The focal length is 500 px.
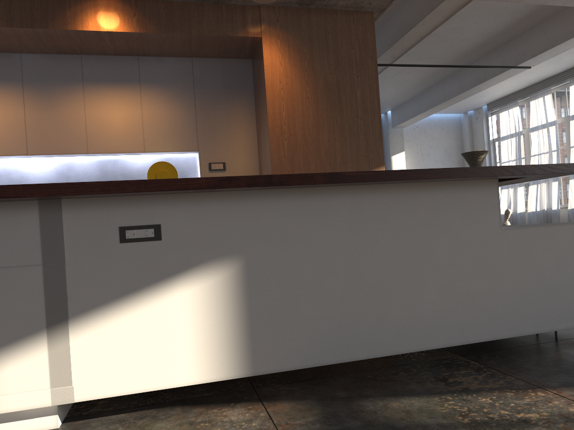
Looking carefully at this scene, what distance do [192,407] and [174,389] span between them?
0.99ft

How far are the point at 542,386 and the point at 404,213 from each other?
0.94m

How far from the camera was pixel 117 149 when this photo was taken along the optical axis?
4.52 meters

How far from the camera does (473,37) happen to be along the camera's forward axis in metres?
8.92

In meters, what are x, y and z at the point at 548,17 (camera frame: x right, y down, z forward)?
(3.99, -3.47, 8.24)

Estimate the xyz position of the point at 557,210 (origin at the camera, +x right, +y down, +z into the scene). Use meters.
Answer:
(5.97, -0.36, 11.88)

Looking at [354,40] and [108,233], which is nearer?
[108,233]

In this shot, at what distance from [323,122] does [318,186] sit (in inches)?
93.2

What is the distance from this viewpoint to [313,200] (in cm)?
223

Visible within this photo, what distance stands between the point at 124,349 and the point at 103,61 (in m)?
3.39

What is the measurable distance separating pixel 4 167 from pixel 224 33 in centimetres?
232

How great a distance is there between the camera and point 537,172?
242 centimetres

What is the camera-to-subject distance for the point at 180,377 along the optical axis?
206 cm

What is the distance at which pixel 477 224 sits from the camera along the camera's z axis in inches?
96.8

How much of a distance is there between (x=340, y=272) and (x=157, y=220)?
83 centimetres

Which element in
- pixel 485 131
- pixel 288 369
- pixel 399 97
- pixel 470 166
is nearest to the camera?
pixel 288 369

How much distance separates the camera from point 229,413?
2.01 m

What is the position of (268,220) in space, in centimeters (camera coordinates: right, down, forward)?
(-17, -2, 218)

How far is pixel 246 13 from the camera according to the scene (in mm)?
4321

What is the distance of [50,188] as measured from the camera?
184 centimetres

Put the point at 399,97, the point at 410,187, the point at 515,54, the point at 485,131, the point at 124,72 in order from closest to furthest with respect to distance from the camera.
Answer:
the point at 410,187 < the point at 124,72 < the point at 515,54 < the point at 399,97 < the point at 485,131

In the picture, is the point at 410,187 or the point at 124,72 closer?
the point at 410,187

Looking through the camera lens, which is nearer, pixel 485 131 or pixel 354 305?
pixel 354 305
